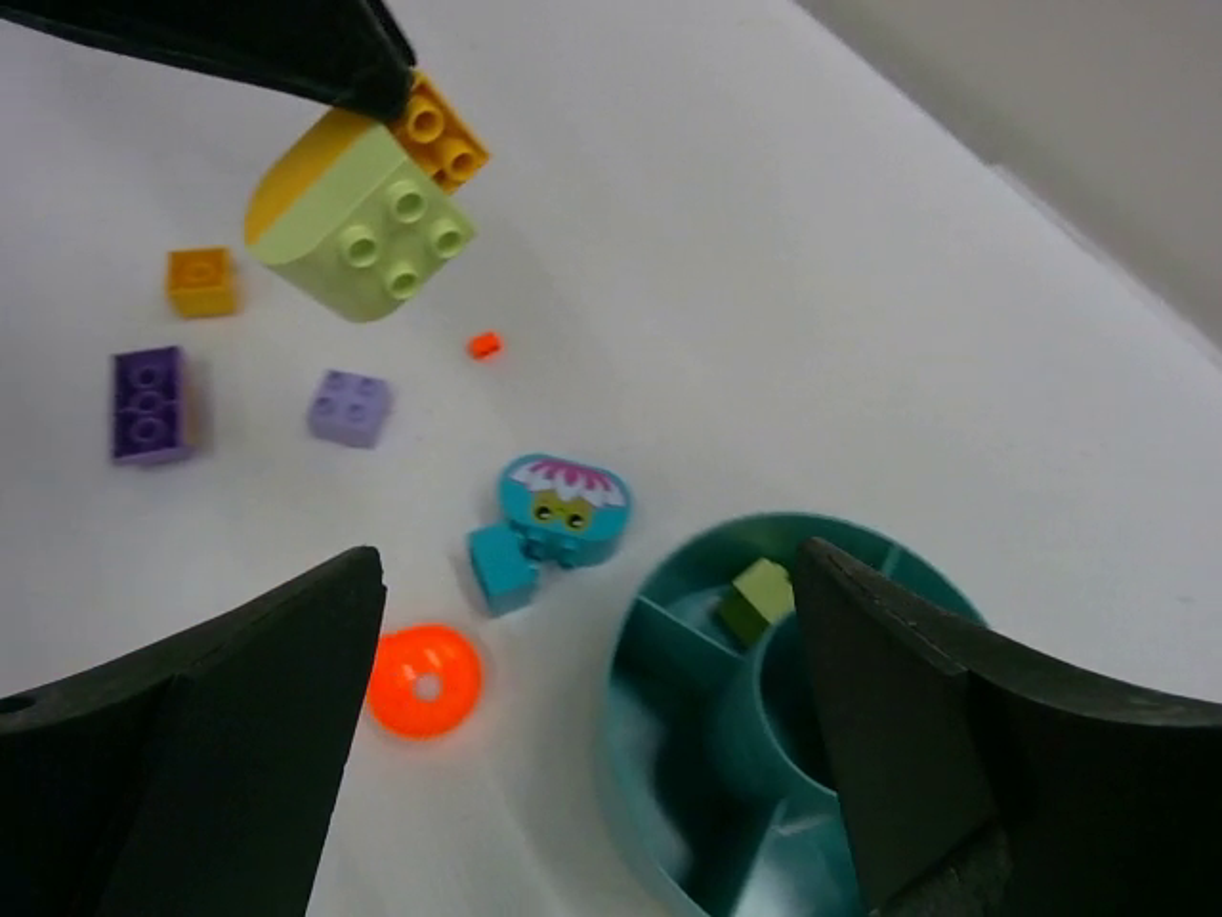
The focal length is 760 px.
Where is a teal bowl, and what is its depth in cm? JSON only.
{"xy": [715, 778], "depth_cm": 27.8}
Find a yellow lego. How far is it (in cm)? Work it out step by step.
Position in the image: (201, 287)
Opposite edges: (166, 286), (234, 280)
Apparent size = √((234 - 166)² + (286 - 280)²) = 68 px
Actual size ≈ 3.7 cm
Distance = focal length · actual size / apparent size = 760 · 3.7 / 68 = 41.4 cm
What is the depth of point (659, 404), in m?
0.420
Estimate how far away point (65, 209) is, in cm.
44.1
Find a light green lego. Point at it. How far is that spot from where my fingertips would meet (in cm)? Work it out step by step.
Where the fingertips would meet: at (588, 561), depth ≈ 14.9 cm
Light green lego: at (367, 258), depth ≈ 18.5 cm
Ahead = object depth - fingertip depth = 18.5 - 14.9 = 3.6 cm
Right of the fingertips ≈ -5.6 cm
Down from the fingertips ≈ -7.0 cm
Total distance = √(ahead² + right² + down²) = √(3.6² + (-5.6)² + (-7.0)²) = 9.7 cm
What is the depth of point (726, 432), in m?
0.415
